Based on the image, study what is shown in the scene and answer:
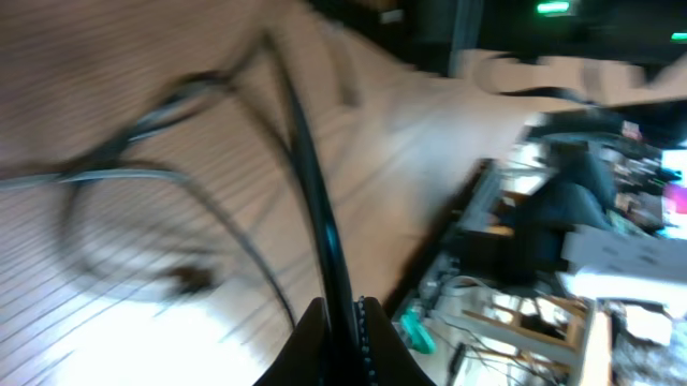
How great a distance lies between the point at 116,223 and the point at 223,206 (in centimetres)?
7.0

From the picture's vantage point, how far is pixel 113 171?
208 millimetres

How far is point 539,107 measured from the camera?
0.831m

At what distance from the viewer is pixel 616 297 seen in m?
0.353

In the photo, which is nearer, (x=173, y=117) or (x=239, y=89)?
(x=173, y=117)

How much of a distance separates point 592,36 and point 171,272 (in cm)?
27.9

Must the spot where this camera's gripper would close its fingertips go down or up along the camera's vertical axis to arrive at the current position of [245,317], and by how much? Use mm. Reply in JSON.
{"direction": "down", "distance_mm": 66}

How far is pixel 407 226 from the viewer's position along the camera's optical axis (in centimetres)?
44.1

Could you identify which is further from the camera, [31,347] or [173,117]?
[173,117]

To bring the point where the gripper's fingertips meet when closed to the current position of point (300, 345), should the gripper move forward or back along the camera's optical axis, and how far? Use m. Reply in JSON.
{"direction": "back", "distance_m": 0.028}

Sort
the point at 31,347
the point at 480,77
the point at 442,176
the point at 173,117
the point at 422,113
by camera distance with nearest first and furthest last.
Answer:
the point at 31,347 < the point at 173,117 < the point at 422,113 < the point at 442,176 < the point at 480,77

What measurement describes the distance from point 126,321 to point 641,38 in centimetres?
31.9

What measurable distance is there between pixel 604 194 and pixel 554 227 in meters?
1.652

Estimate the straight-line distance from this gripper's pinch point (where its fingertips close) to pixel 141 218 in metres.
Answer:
0.181

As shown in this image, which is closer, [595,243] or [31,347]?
[31,347]

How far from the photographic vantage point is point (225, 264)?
0.264 m

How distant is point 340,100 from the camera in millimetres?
345

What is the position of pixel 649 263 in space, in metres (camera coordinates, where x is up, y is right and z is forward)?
(-0.065, 0.282, 0.320)

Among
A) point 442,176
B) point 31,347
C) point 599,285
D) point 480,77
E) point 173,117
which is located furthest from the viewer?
point 480,77

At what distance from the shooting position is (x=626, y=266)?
32.8 centimetres

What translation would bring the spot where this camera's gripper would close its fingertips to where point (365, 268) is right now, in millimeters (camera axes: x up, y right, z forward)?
(-49, 22, 289)

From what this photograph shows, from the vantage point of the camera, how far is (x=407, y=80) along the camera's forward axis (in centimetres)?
42.7

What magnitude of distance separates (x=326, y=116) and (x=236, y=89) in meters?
0.094

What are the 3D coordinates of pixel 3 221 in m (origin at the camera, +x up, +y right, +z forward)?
(-0.014, -0.173, 0.175)

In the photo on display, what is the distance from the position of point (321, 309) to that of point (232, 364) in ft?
0.759

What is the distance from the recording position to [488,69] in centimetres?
60.5

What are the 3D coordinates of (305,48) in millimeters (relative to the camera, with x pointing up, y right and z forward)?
(129, -36, 310)
